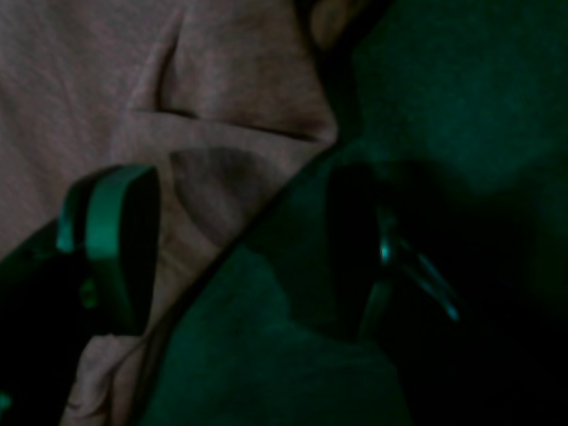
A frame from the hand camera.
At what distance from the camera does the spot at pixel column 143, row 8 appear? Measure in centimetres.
about 11.8 centimetres
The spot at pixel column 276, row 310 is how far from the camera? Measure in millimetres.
about 146 millimetres
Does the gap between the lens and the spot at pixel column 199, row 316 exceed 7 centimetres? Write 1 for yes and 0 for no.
1
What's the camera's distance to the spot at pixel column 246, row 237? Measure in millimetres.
about 137 millimetres
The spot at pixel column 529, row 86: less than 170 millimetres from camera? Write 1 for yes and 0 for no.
1
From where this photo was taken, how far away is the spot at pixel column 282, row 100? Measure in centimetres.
about 10.0 centimetres
